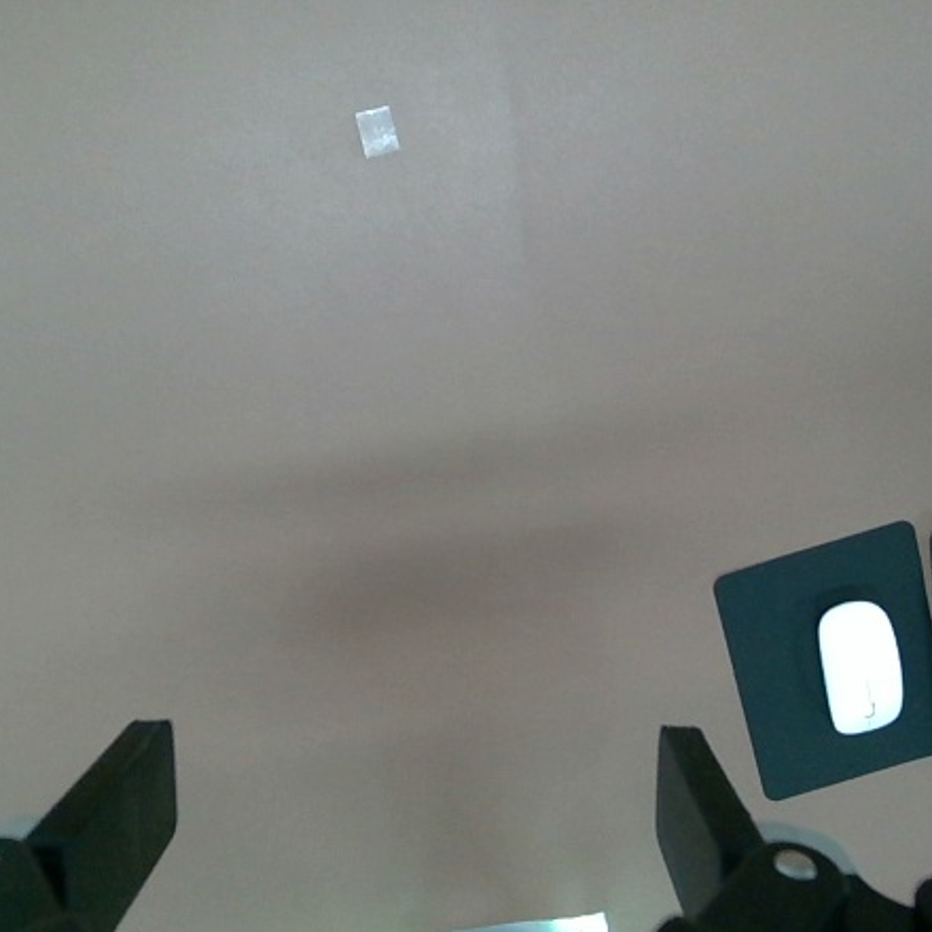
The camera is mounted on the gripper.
Is the mouse narrower than 38 mm or not? Return a boolean.
False

To place the mouse at the horizontal centre of the image, should we move it left or right?
Left

